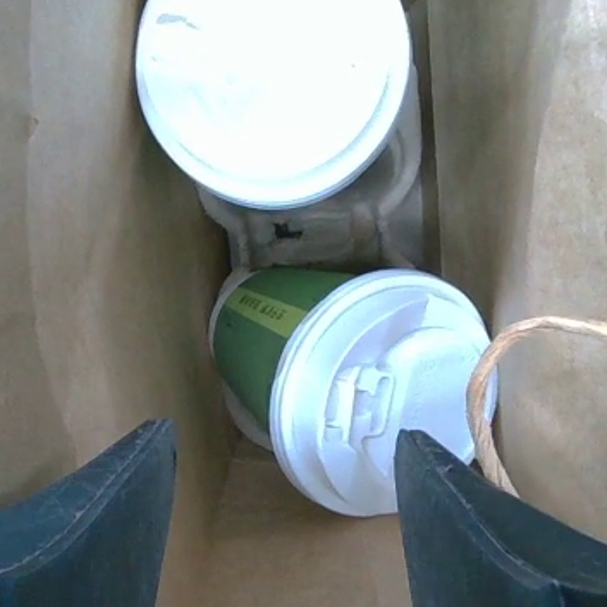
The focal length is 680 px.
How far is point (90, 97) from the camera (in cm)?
17.1
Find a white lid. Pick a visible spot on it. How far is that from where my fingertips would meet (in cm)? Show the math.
Where the fingertips would meet: at (282, 443), depth ~ 14.9 cm
White lid: at (275, 52), depth ~ 20.7 cm
Forward = object depth - fingertip depth = 20.7 - 14.9 = 5.8 cm
Right of the fingertips ~ -0.3 cm
Down from the fingertips ~ -11.4 cm
Straight-line distance = sqrt(forward**2 + right**2 + down**2) = sqrt(5.8**2 + (-0.3)**2 + (-11.4)**2) = 12.8 cm
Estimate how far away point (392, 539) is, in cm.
22.7
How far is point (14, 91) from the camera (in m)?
0.13
